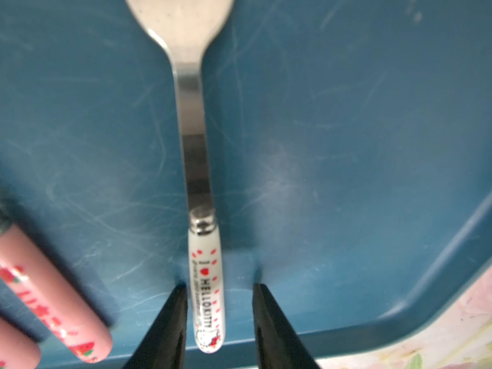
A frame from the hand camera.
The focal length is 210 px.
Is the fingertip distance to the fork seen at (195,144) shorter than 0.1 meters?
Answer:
yes
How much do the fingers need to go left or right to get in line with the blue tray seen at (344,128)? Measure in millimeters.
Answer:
34 millimeters to the right
